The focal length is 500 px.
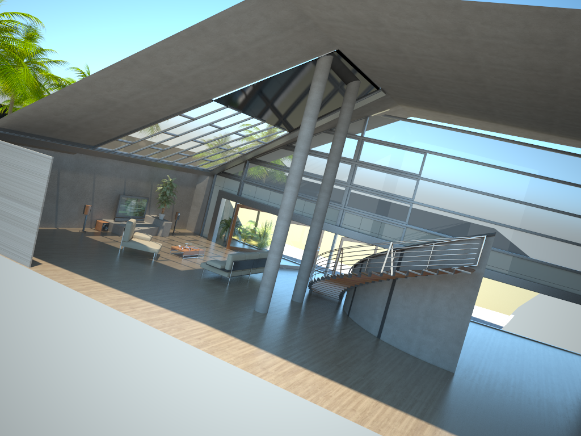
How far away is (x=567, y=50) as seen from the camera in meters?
8.94

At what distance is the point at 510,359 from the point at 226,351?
9511 mm

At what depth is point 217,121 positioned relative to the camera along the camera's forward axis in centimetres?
1594

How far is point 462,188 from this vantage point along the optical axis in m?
17.5

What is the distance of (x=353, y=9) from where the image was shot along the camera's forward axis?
9648 mm

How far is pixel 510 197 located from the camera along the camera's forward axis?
56.2ft

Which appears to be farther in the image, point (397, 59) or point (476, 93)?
point (476, 93)

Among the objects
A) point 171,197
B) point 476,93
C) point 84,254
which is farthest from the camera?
point 171,197

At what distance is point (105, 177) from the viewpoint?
18.5 meters

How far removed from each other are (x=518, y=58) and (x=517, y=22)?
6.30 feet

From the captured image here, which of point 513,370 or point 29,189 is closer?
point 29,189

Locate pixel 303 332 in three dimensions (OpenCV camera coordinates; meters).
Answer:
(0.32, 2.89, 12.65)

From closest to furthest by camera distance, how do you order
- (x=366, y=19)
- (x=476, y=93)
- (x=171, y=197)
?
1. (x=366, y=19)
2. (x=476, y=93)
3. (x=171, y=197)

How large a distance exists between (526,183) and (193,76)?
455 inches

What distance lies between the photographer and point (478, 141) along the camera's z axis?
17.4 meters

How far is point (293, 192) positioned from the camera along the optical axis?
13.1 metres

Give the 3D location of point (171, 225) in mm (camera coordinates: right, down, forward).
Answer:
(-4911, 315, 20689)

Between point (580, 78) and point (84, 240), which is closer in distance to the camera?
point (580, 78)

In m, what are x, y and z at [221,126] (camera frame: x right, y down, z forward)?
(-2.27, -3.02, 16.56)

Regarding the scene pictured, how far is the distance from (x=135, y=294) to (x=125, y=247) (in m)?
5.00

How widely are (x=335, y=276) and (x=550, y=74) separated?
7169 mm

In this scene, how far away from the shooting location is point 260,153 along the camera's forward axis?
2106 centimetres

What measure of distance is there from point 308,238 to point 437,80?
5791mm
